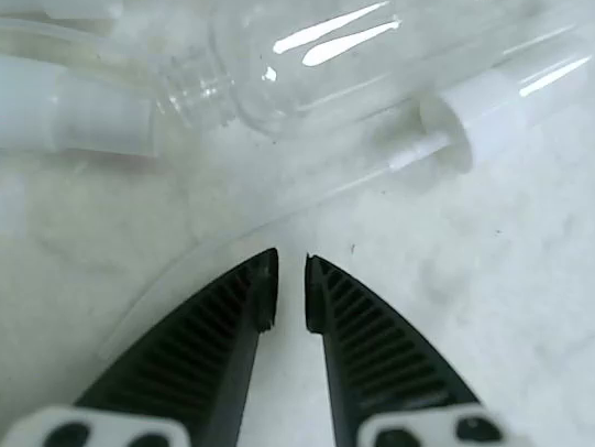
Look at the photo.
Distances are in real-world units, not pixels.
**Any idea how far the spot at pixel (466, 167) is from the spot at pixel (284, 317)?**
about 2.6 inches

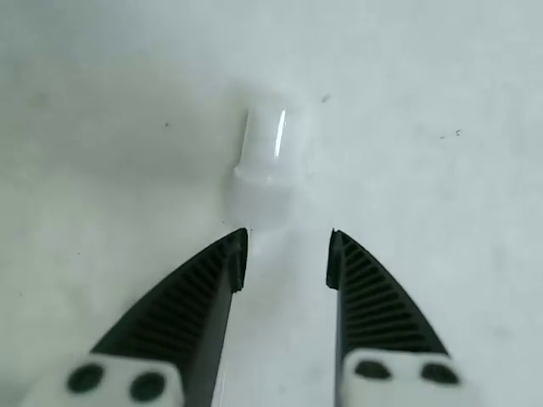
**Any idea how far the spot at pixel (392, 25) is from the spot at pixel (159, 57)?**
about 3.1 inches

